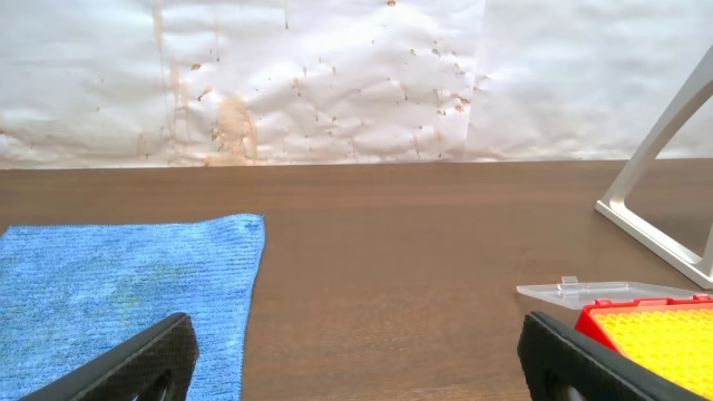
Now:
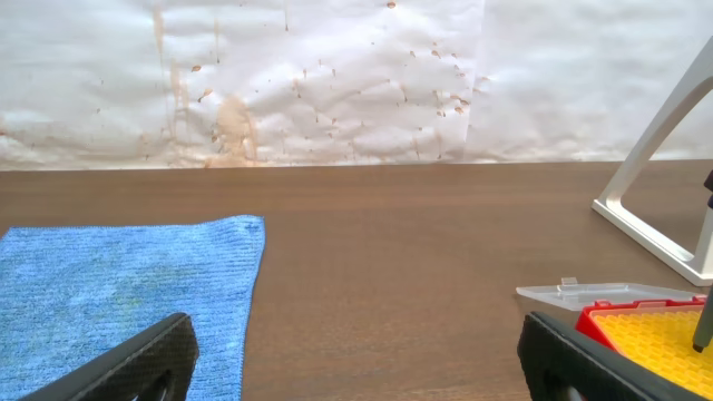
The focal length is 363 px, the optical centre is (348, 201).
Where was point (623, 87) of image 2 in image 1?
[623, 86]
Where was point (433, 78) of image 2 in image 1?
[434, 77]
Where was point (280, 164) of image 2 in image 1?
[280, 163]
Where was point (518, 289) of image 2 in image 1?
[519, 287]
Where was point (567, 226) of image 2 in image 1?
[568, 225]
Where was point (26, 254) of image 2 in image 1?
[25, 252]
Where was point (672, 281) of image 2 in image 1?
[672, 280]
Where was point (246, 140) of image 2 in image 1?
[246, 139]
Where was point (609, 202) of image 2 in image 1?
[613, 203]
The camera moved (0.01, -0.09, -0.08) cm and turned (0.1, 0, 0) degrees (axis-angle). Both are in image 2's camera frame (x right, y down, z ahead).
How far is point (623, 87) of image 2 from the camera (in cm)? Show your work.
Same point in image 1: (623, 86)
Lens distortion: small
Corrected for the turn = (623, 86) rotated by (-0.1, 0, 0) degrees = (623, 87)
Disparity in x = 623 - 623 = 0 px, too small to triangulate
Estimated depth: about 61.5 cm
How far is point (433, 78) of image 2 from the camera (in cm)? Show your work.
Same point in image 1: (434, 77)
Lens distortion: small
Corrected for the turn = (434, 77) rotated by (-0.1, 0, 0) degrees = (434, 78)
Disparity in x = 434 - 433 = 1 px, too small to triangulate
Estimated depth: about 57.8 cm
